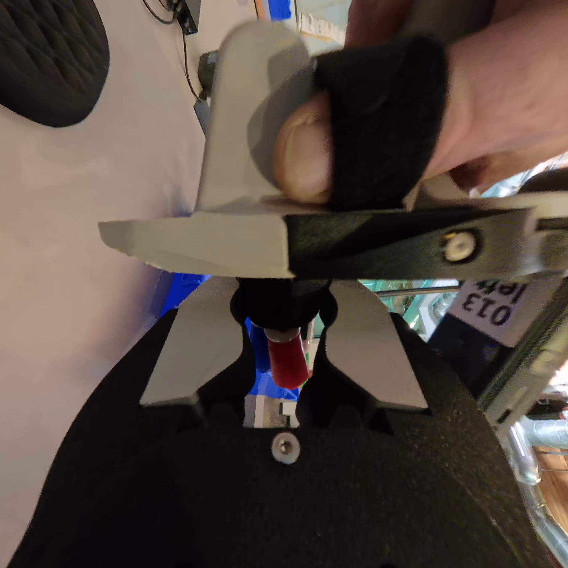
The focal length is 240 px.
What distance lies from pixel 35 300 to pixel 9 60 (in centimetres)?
12.4

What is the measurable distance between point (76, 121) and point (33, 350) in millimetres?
150

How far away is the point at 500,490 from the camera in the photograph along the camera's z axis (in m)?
0.047

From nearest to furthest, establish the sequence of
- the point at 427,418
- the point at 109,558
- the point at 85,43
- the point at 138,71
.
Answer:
the point at 109,558 → the point at 427,418 → the point at 85,43 → the point at 138,71

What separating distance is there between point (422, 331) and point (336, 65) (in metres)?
4.858

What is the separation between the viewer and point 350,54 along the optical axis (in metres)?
0.050

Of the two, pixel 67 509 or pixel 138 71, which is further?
pixel 138 71

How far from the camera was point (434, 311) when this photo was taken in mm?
3904

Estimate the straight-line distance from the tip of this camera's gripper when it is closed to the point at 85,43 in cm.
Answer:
20.6

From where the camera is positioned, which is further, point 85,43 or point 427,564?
point 85,43

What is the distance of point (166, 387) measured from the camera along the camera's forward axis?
0.209 feet

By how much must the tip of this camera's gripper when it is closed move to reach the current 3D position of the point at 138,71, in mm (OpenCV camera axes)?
(-145, -201, 95)

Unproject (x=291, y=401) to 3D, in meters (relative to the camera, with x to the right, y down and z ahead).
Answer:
(0.122, 1.985, 4.012)

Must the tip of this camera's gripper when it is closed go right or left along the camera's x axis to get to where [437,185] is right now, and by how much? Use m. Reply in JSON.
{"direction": "right", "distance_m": 0.035}

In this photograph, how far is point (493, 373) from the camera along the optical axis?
0.094m

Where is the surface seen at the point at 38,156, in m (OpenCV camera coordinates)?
(-0.150, -0.078, 0.146)

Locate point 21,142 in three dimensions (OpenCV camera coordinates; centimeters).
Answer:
(-15.2, -8.2, 13.8)

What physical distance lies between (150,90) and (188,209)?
0.124 metres

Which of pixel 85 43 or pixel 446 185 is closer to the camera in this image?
pixel 446 185

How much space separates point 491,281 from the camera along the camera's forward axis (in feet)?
0.356

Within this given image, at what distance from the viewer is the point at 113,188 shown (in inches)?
7.78

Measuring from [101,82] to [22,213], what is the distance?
11.4 centimetres

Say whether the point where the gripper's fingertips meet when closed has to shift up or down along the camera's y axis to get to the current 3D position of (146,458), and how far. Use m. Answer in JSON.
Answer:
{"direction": "down", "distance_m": 0.045}

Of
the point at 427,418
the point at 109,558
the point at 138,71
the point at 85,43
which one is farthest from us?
the point at 138,71

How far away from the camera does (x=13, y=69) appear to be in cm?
12.2

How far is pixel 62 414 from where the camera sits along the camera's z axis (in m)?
0.147

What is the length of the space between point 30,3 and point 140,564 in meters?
0.249
